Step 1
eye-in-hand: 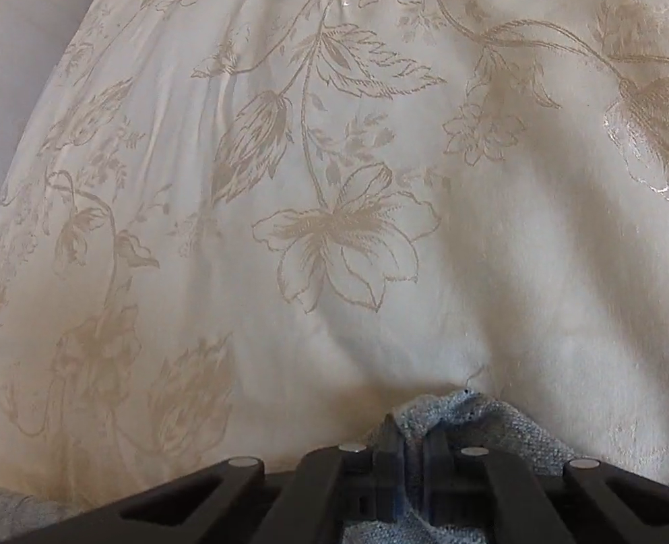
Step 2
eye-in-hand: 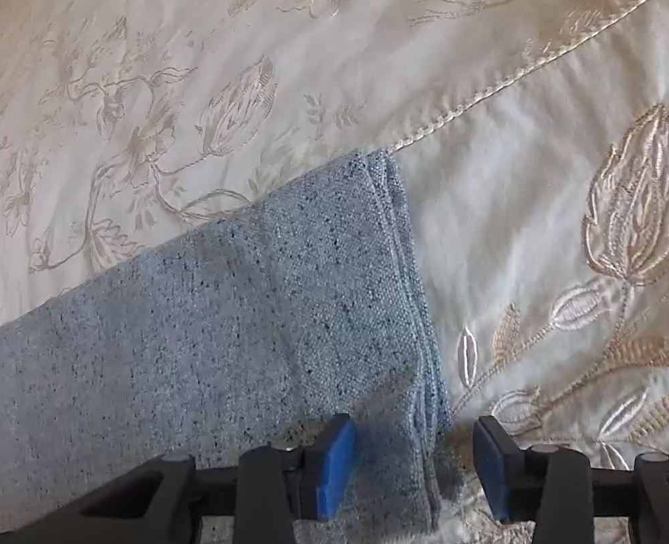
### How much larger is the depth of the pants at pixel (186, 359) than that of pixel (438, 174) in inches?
The pants at pixel (186, 359) sits 1.5 inches further back.

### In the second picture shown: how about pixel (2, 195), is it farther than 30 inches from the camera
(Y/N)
N.

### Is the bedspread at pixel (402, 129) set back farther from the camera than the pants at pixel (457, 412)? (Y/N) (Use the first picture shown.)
Y.

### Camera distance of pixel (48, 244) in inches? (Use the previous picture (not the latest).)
12.7 inches, roughly.

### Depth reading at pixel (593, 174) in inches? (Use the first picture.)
About 5.7 inches.

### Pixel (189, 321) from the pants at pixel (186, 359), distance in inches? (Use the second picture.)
Around 0.7 inches, point to point.

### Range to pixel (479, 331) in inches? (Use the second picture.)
It's roughly 6.2 inches from the lens.

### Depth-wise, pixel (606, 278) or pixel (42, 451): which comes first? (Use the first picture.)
Pixel (606, 278) is nearer the lens.

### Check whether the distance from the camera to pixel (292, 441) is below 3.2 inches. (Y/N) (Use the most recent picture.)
N.

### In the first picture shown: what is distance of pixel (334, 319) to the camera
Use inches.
The camera is 7.1 inches from pixel (334, 319).

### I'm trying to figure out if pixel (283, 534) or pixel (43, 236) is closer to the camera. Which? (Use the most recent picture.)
That's pixel (283, 534).

